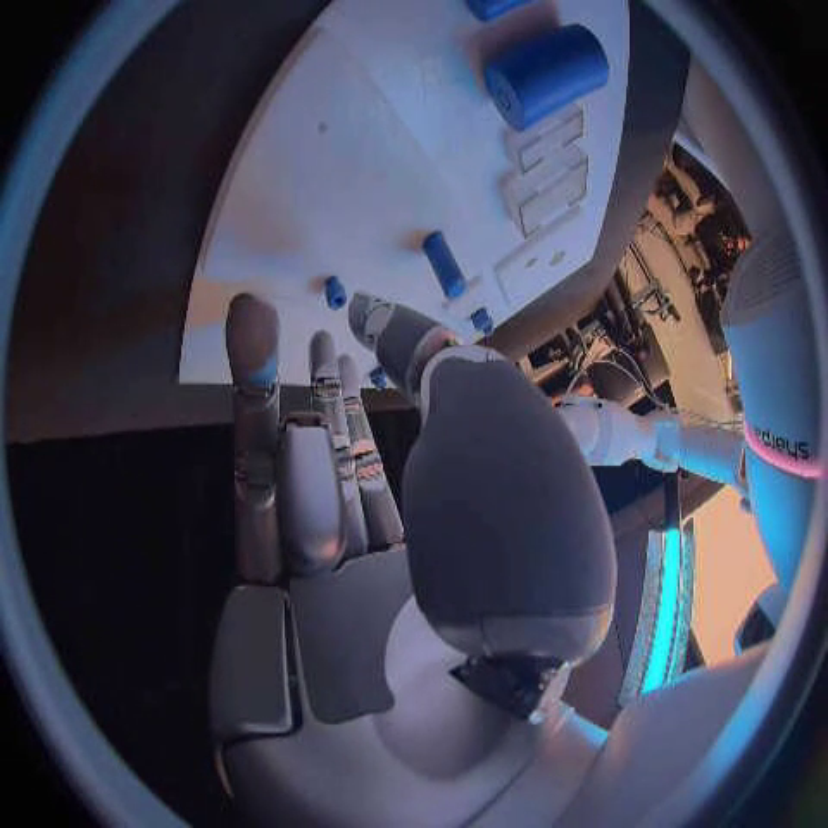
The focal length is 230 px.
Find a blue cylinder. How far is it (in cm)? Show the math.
Location: (439, 250)
Endpoints: (429, 235), (459, 295)
Apparent size = sqrt((459 - 429)**2 + (295 - 235)**2) = 67 px
Real size ~ 4.2 cm
Distance = focal length * real size / apparent size = 230 * 4.2 / 67 = 14.4 cm
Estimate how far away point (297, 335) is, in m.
0.181
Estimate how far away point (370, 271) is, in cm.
16.1
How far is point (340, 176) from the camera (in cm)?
9.3
